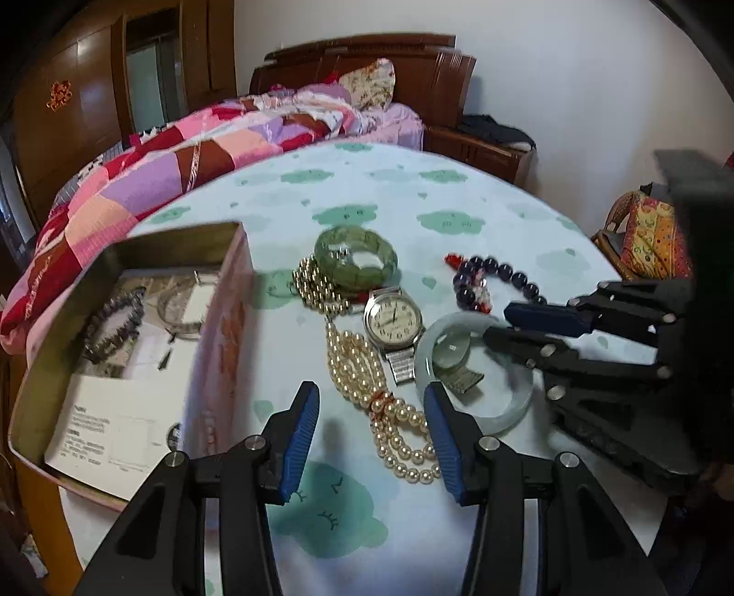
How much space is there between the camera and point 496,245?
243 millimetres

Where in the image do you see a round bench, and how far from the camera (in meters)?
(458,196), 0.301 meters

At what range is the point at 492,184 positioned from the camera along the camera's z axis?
335 millimetres

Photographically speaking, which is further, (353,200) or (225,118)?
(225,118)

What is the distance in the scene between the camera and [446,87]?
3.588 ft

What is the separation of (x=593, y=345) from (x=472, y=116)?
1.645 metres

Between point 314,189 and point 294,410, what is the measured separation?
280mm

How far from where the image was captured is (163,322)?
16.7 cm

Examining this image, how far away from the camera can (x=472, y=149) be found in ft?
3.746

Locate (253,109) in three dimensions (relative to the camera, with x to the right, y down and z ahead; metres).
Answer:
(-0.567, -1.011, 1.017)

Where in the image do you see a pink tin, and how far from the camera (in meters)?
(220, 348), 0.129 meters

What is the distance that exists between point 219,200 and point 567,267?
0.395 meters

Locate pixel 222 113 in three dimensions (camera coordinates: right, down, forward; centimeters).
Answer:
(-63.9, -87.9, 86.2)

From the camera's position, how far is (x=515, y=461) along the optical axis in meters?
0.064

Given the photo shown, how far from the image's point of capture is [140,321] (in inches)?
6.42

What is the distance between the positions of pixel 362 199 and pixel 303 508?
0.285 metres

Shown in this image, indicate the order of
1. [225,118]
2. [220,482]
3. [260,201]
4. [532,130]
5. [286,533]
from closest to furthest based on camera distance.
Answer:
1. [220,482]
2. [286,533]
3. [260,201]
4. [225,118]
5. [532,130]

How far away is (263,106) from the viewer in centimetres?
108.4

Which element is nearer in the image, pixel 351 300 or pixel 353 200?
pixel 351 300
